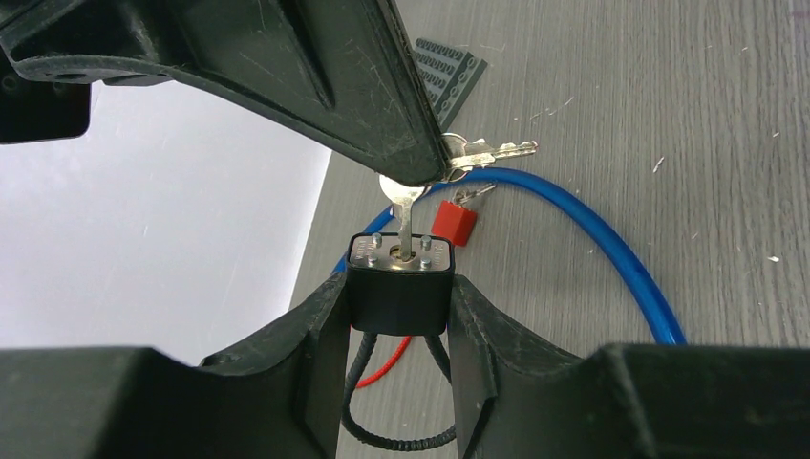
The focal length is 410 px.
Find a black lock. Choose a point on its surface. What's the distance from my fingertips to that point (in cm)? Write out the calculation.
Where the fingertips would meet: at (396, 281), depth ≈ 14.9 cm
Black lock: at (397, 291), depth ≈ 12.6 cm
Ahead = object depth − fingertip depth = 12.6 − 14.9 = -2.3 cm
Right of the fingertips ≈ 0.1 cm
Down from the fingertips ≈ 0.0 cm
Straight-line distance = √(ahead² + right² + down²) = √((-2.3)² + 0.1² + 0.0²) = 2.3 cm
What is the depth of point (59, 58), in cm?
10.9
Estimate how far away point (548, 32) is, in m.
0.35
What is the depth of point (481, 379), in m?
0.08
